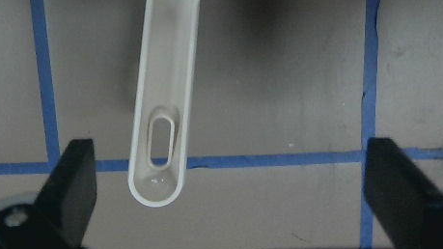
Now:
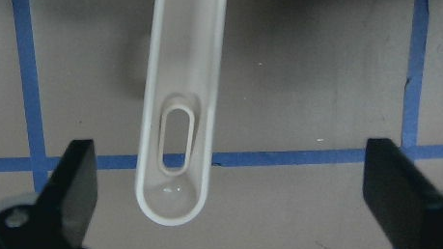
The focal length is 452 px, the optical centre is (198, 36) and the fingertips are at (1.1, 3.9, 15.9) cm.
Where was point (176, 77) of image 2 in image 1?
[160, 93]
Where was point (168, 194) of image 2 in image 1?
[155, 184]
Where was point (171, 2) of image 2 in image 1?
[155, 36]
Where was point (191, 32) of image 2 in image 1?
[171, 58]
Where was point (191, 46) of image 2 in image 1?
[172, 69]
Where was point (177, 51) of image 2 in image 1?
[161, 73]
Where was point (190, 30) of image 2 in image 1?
[171, 57]
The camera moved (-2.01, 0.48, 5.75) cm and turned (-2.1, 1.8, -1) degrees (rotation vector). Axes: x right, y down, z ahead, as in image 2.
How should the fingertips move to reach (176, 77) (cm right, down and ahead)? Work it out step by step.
Match in image 1: (160, 93)
Lens distortion: small
With the camera's turn undone = (160, 93) rotated by (2.1, -1.8, 1) degrees = (145, 76)
Shift in x = 145 - 176 = -31 px
Pixels from centre = 145 - 198 = -53 px
Depth = (focal length * move right - pixels from centre * move ahead) / shift = (452 * (-2.01) - (-53) * 5.75) / (-31) = (-908.52 - (-304.75)) / (-31) = -603.77 / (-31) = 19.5 cm
Right of the camera = (x - centre x) * depth / focal length = (176 - 198) * 19.5 / 452 = -0.9 cm
Down from the camera = (y - centre y) * depth / focal length = (77 - 36) * 19.5 / 452 = 1.8 cm
From the fingertips = (right, down, depth) - fingertips = (-0.9, 1.8, 19.5) - (1.1, 3.9, 15.9) = (-2.0, -2.1, 3.6) cm
Would closing now pinch that exact spot? no
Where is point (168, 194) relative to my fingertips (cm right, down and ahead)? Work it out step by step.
Match in image 1: (155, 184)
Lens distortion: small
With the camera's turn undone = (155, 184) rotated by (2.1, -1.8, 1) degrees = (139, 165)
Shift in x = 139 - 168 = -29 px
Pixels from centre = 139 - 198 = -59 px
Depth = (focal length * move right - pixels from centre * move ahead) / shift = (452 * (-2.01) - (-59) * 5.75) / (-29) = (-908.52 - (-339.25)) / (-29) = -569.27 / (-29) = 19.6 cm
Right of the camera = (x - centre x) * depth / focal length = (168 - 198) * 19.6 / 452 = -1.3 cm
Down from the camera = (y - centre y) * depth / focal length = (194 - 36) * 19.6 / 452 = 6.9 cm
From the fingertips = (right, down, depth) - fingertips = (-1.3, 6.9, 19.6) - (1.1, 3.9, 15.9) = (-2.4, 3.0, 3.7) cm
Would closing now pinch that exact spot? no
